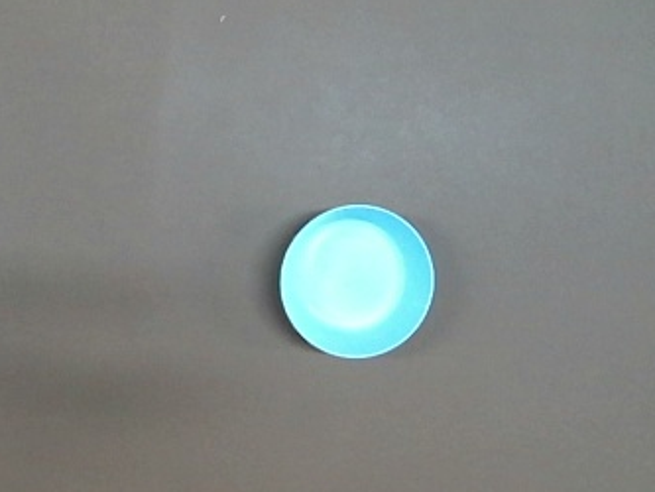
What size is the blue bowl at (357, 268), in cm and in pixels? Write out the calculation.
Physical size: about 12.2 cm
Opposite edges: (280, 281), (433, 281)
Size in pixels = 433 - 280 = 153 px
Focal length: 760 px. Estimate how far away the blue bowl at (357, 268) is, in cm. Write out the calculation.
Distance from the camera = focal length * physical size / size in pixels = 760 * 12.2 / 153 = 60.6 cm
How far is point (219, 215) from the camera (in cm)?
62.9
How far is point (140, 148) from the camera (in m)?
0.622
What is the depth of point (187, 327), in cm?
63.8
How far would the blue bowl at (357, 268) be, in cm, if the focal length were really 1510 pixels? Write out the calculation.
Distance from the camera = focal length * physical size / size in pixels = 1510 * 12.2 / 153 = 120.4 cm
